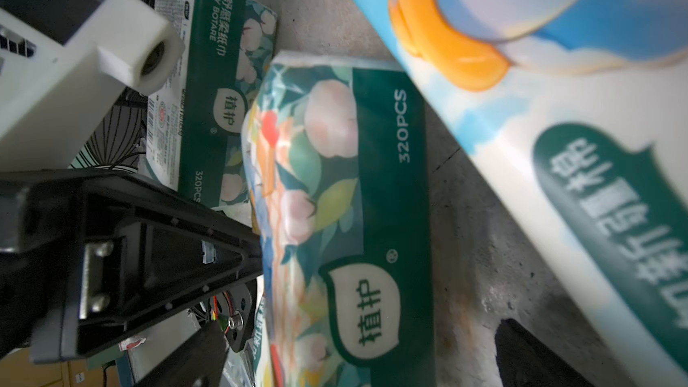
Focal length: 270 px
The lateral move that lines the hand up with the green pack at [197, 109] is 104 mm left.
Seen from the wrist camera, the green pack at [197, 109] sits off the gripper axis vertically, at 47 mm up.
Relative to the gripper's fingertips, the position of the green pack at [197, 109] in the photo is higher.
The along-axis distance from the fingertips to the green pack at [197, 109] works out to 114 mm.
